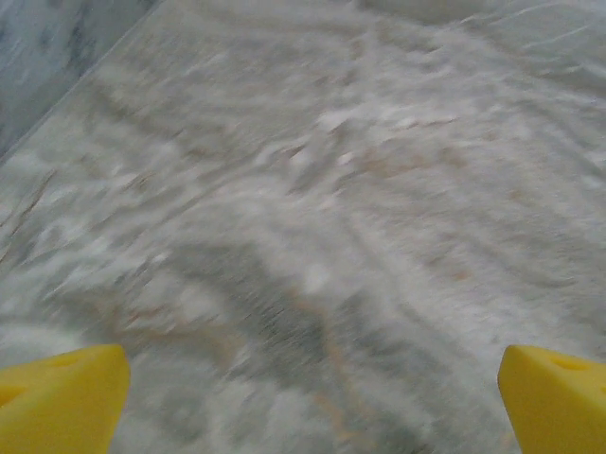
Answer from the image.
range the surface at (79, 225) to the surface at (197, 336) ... 8.5 cm.
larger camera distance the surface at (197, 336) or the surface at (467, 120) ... The surface at (467, 120).
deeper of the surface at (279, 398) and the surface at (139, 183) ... The surface at (139, 183).
